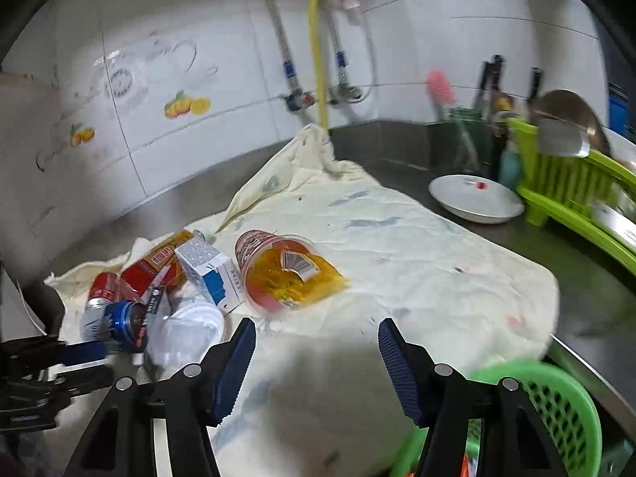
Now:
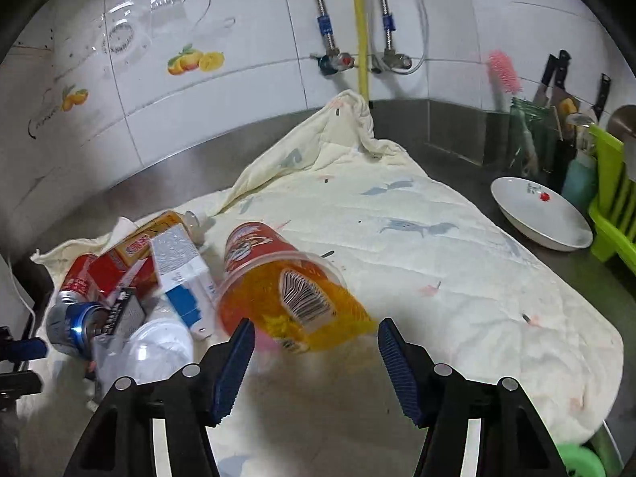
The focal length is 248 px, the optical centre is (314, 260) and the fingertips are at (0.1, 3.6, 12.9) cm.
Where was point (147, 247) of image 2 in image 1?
[171, 256]
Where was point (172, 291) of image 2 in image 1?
[207, 274]
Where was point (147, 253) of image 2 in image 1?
[171, 261]
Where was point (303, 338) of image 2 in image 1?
[300, 299]
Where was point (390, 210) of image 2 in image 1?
[352, 214]
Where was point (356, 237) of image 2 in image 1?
[327, 236]
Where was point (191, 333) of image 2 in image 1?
[219, 309]
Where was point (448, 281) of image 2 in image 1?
[395, 253]
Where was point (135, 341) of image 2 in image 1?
[169, 325]
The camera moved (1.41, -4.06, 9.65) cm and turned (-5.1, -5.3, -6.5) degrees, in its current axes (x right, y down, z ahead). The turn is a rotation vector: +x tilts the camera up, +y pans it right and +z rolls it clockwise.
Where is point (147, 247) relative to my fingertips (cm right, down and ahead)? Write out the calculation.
Match in image 1: (171, 256)
Lens distortion: too large to triangulate
Depth ~ 23.3 cm
Right of the camera ~ -18.8 cm
Down from the camera ~ -1.5 cm
From the fingertips = (right, down, depth) - fingertips = (-18.8, -1.5, 23.3) - (0.1, 3.6, 12.9) = (-18.9, -5.1, 10.4) cm
Between the fingers? no
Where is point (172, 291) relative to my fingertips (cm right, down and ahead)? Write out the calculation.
Match in image 1: (207, 274)
Lens distortion: too large to triangulate
Depth ~ 15.9 cm
Right of the camera ~ -10.4 cm
Down from the camera ~ 2.3 cm
From the fingertips = (right, down, depth) - fingertips = (-10.4, 2.3, 15.9) - (0.1, 3.6, 12.9) = (-10.5, -1.3, 3.0) cm
Between the fingers? no
